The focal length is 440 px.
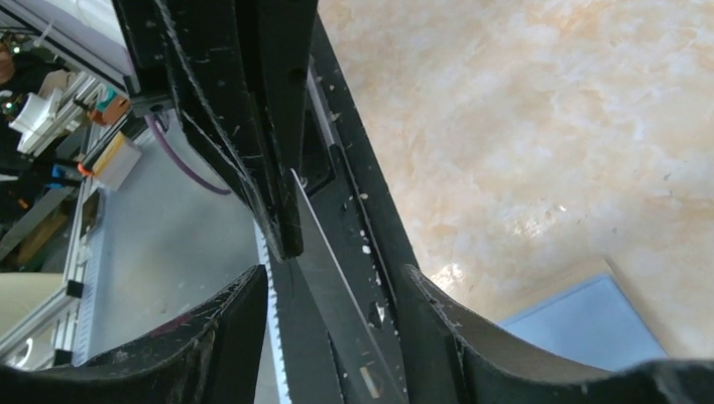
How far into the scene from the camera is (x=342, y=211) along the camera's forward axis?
43.6 cm

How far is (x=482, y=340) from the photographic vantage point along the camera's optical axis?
84mm

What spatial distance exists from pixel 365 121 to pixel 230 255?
8.77 inches

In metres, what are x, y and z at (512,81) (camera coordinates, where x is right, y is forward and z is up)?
(0.136, 0.386, 0.105)

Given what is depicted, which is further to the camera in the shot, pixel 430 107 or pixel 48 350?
pixel 48 350

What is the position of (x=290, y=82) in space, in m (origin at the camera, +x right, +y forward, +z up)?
(-0.024, 0.160, 0.044)

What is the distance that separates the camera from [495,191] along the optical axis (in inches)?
13.79

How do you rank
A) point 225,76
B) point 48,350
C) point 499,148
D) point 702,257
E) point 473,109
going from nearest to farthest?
point 225,76, point 702,257, point 499,148, point 473,109, point 48,350

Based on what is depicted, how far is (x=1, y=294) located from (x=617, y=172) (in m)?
0.994

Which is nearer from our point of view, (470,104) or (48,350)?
(470,104)

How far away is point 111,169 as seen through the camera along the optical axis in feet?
2.547

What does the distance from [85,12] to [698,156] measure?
491mm

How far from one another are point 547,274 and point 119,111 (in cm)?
89.4

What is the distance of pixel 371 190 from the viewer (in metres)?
0.432

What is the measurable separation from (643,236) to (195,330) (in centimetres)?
28.6

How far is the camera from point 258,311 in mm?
124

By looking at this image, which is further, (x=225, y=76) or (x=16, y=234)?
(x=16, y=234)

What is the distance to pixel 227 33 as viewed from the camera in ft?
0.446

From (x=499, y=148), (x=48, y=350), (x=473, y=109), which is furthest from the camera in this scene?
(x=48, y=350)

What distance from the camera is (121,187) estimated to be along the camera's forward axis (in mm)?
788

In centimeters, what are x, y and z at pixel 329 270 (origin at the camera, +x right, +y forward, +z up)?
(-1.4, 21.1, -3.3)

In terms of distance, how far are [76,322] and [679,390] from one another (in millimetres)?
813

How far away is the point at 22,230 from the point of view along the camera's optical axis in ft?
6.702
